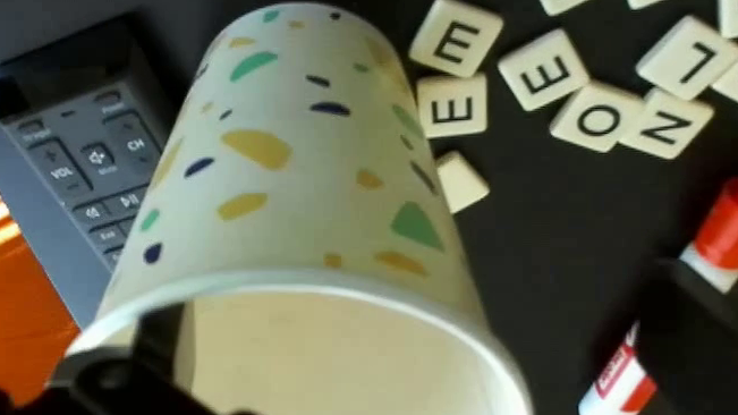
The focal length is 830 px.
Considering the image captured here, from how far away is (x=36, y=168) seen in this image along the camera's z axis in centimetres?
22.6

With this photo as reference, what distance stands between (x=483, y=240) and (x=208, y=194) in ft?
0.477

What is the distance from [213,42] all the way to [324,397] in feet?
0.320

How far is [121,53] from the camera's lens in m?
0.210

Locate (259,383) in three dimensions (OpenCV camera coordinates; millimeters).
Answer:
(-24, 39, 181)

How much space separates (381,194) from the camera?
0.150 m

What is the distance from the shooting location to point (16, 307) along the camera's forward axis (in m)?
0.626

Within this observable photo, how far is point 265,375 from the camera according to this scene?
183mm

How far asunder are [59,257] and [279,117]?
0.486ft

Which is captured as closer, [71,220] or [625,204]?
[71,220]

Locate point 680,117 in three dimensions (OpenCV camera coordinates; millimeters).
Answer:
(85, -25, 243)

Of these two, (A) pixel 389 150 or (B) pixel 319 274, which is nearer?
(B) pixel 319 274

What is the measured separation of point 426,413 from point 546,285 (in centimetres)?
13.0

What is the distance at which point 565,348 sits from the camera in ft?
1.047

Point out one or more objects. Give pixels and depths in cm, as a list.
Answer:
- red-capped marker (617, 392): 31.2 cm
- dark remote (95, 140): 22.1 cm
- paper cup (316, 150): 15.6 cm

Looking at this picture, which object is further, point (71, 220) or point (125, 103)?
point (71, 220)

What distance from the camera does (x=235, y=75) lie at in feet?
0.617

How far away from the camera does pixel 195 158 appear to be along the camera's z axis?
16.4 cm
